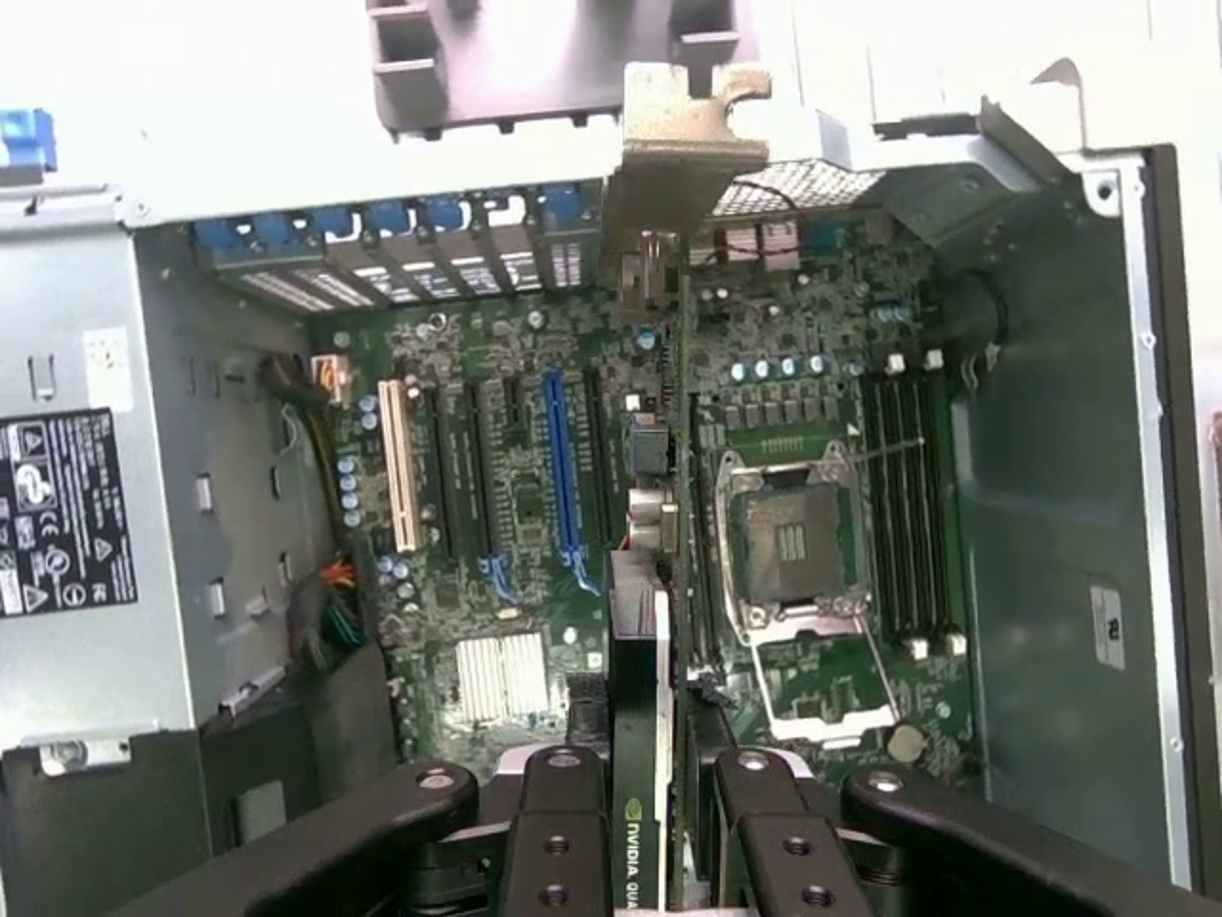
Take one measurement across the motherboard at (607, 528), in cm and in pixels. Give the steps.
Real span ~ 31.1 cm
Edges: (355, 557), (951, 491)
Apparent span = sqrt((951 - 355)**2 + (557 - 491)**2) = 600 px
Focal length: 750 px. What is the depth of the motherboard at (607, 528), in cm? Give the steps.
Distance from the camera = focal length * real span / apparent span = 750 * 31.1 / 600 = 38.9 cm
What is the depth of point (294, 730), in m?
0.27
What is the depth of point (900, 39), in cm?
40.9
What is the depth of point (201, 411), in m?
0.27
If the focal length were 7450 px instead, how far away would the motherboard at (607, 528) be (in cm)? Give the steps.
Distance from the camera = focal length * real span / apparent span = 7450 * 31.1 / 600 = 386.2 cm
